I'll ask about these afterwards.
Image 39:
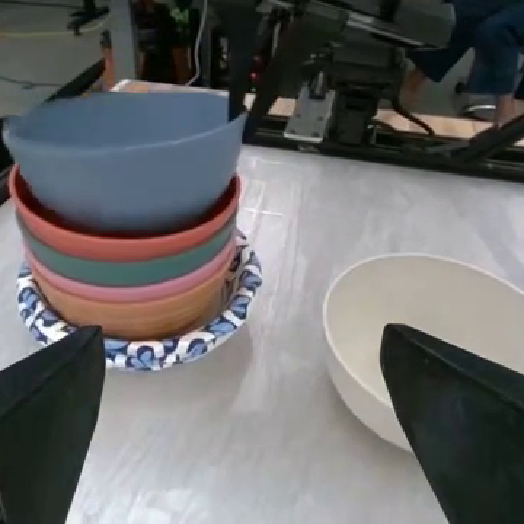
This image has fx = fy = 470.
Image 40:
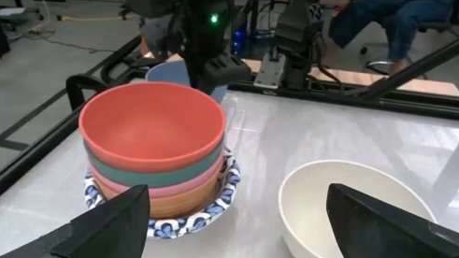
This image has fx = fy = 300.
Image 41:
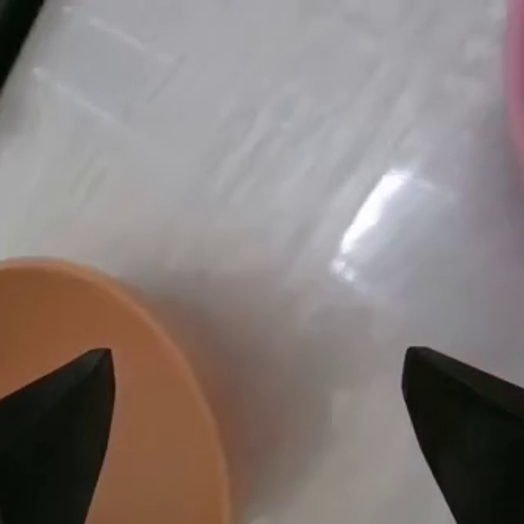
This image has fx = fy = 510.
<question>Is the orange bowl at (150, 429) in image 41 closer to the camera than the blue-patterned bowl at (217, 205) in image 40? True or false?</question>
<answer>True</answer>
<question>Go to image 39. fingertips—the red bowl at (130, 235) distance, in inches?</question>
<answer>Approx. 7.3 inches</answer>
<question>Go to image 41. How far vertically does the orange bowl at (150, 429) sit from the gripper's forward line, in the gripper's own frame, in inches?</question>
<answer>3.6 inches down</answer>
